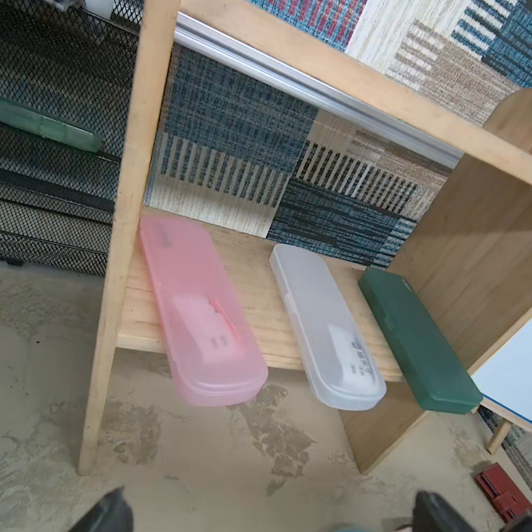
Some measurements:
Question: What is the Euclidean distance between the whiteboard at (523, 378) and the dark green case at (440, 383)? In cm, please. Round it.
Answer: 40 centimetres

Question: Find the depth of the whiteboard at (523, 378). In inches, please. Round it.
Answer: 25 inches

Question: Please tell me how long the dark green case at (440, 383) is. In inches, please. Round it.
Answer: 8 inches

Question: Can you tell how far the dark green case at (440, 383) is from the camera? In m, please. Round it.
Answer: 0.36 metres

